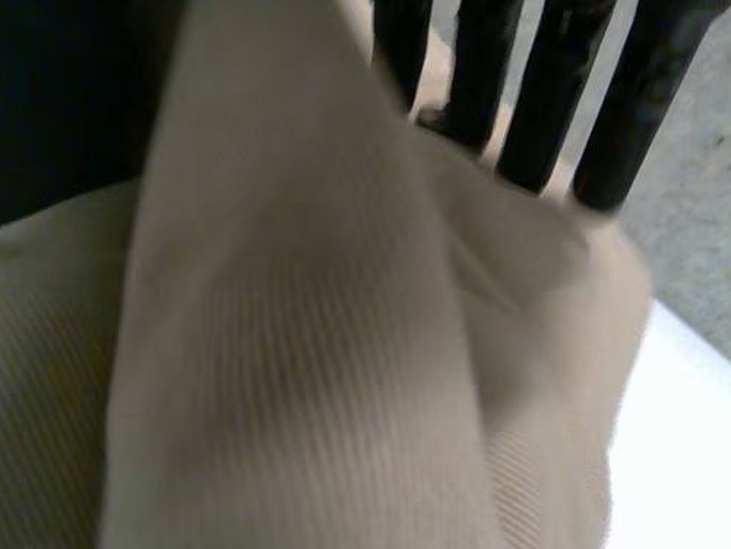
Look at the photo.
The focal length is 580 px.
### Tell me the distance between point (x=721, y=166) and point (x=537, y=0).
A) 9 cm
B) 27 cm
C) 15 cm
B)

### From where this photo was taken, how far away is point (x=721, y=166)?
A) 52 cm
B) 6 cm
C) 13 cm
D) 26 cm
A)

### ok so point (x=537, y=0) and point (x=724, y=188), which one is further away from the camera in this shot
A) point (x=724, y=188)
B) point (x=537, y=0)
B)

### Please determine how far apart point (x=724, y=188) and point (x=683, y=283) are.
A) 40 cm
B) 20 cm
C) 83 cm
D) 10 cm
D)

